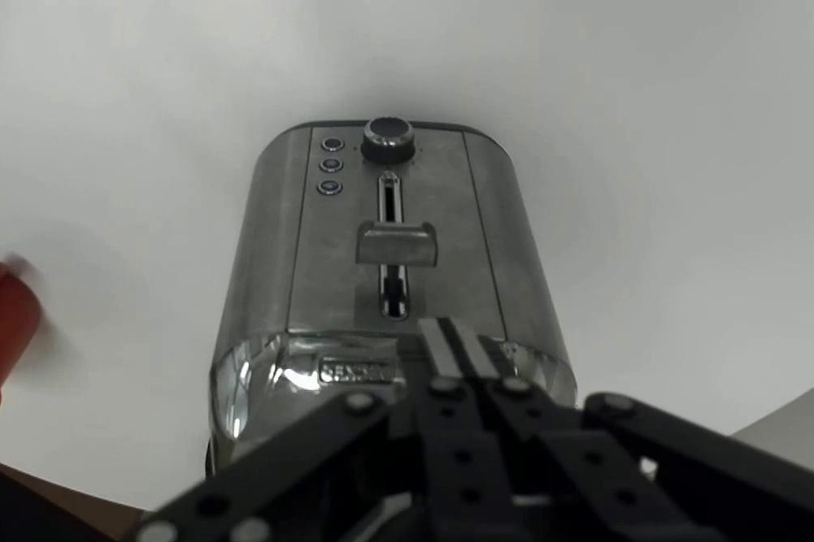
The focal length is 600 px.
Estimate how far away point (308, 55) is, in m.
0.32
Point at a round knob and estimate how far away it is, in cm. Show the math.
Position in the image: (386, 147)
Edges: (363, 140), (413, 140)
Size in pixels = 413 - 363 = 50 px
True size ≈ 2.3 cm
Depth = focal length · true size / size in pixels = 600 · 2.3 / 50 = 27.6 cm
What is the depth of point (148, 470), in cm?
59.1
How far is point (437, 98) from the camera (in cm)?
33.2
